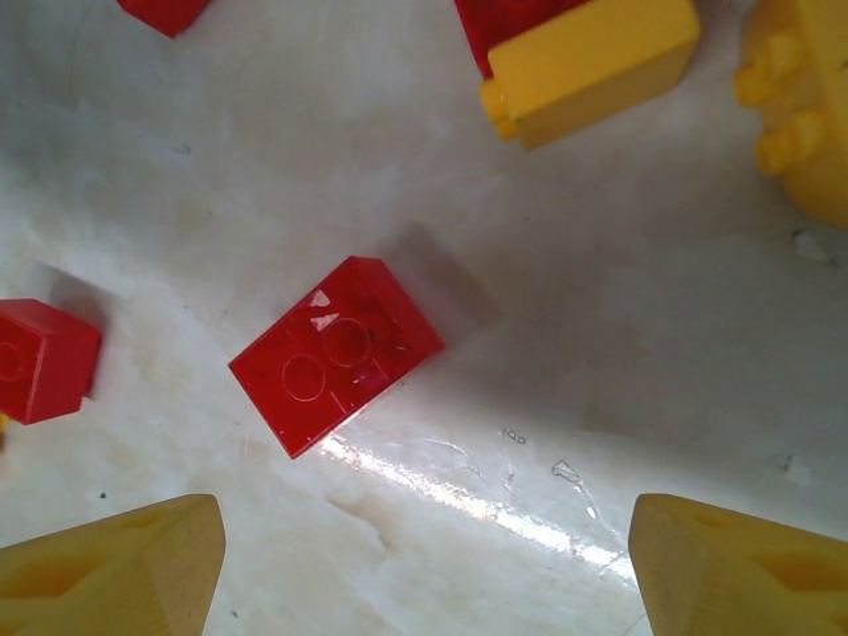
If paint floods the photo upward from the bottom, does the red lego at (354, 337) stay clear of it longer than the yellow lego at (607, 56)? Answer: no
Going sideways from the right border of the picture to the yellow lego at (607, 56), would the path cross the red lego at (354, 337)'s horizontal position? Answer: no
For a vector drawn from the yellow lego at (607, 56) to the red lego at (354, 337) in image coordinates, does its horizontal component point right or left? Answer: left
